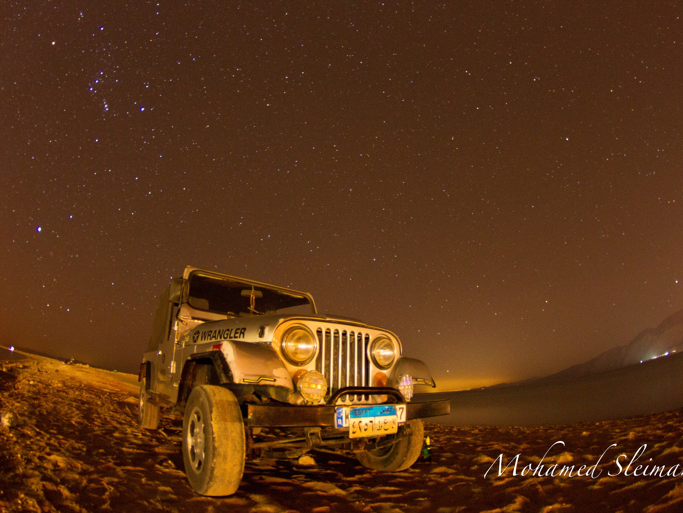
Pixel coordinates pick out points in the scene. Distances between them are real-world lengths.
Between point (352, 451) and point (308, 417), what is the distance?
2.94m

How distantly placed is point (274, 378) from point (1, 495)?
1.85 meters

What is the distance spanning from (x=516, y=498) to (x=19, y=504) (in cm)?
338

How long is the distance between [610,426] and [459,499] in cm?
490

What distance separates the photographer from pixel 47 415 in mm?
5229

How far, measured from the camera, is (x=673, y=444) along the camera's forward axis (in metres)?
4.14

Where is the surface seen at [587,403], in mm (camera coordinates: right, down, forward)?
(14120, 8541, 23569)

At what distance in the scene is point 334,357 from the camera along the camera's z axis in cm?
368

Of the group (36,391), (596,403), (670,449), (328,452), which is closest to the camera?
(670,449)

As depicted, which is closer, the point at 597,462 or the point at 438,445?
the point at 597,462

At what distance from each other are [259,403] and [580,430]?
6.10 m

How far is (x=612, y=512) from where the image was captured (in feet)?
8.45

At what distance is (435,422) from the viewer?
12712mm

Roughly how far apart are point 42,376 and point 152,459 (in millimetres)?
8703

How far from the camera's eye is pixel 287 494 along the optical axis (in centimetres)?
320

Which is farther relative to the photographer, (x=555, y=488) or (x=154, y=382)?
(x=154, y=382)

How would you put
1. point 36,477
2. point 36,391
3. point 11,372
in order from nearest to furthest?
1. point 36,477
2. point 36,391
3. point 11,372

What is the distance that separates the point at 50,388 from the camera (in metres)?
7.96

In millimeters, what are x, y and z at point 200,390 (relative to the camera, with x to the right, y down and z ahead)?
(-1125, 1075, 3114)

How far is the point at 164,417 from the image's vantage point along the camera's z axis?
22.9ft

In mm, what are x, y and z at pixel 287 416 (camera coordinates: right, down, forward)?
(-381, 1129, 2759)

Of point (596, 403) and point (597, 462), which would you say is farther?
point (596, 403)

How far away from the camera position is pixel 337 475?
4.00 meters
